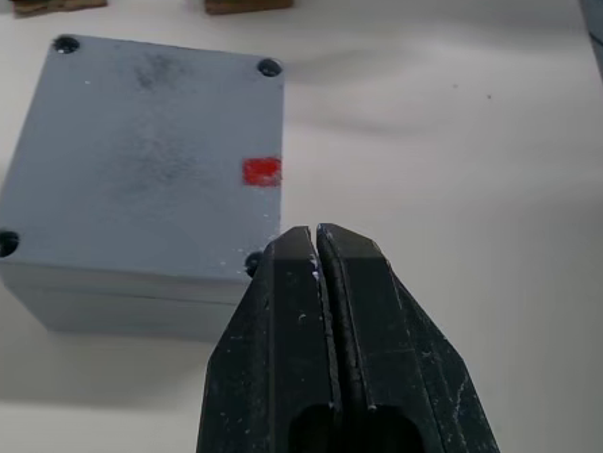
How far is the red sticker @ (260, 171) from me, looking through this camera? about 5.4 in
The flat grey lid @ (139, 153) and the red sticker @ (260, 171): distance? about 1.2 in
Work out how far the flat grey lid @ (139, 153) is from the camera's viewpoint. about 5.2 in
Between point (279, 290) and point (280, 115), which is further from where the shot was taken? point (280, 115)
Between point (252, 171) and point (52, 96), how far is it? about 2.3 in
